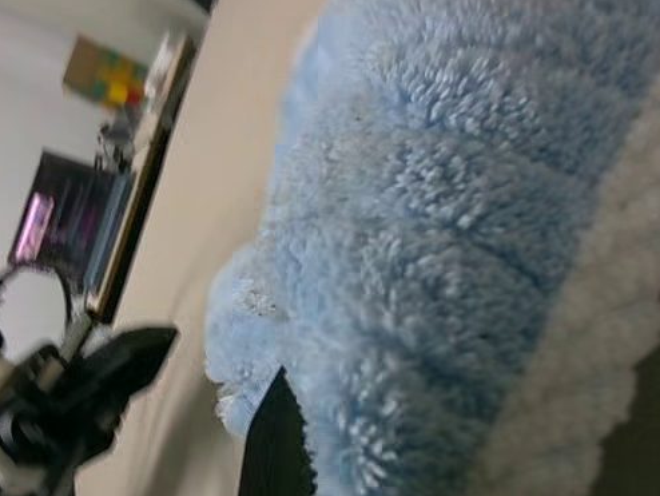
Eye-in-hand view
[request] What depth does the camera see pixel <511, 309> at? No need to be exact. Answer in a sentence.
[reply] From where the picture was taken, pixel <511, 309> is about 5 centimetres away.
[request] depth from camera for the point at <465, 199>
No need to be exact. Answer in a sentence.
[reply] Relative to the camera, the point at <465, 199> sits at a depth of 6 centimetres.
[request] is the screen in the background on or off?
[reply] on
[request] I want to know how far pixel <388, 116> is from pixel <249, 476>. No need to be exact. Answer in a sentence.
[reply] The distance separating pixel <388, 116> and pixel <249, 476> is roughly 5 centimetres.
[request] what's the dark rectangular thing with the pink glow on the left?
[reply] It looks like a monitor or laptop screen that's showing something pink.
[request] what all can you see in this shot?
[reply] A fluffy blue and white fabric item, black gripper fingers, a pale surface, a dark screen, and a brown box-like thing with colourful bits in the background.
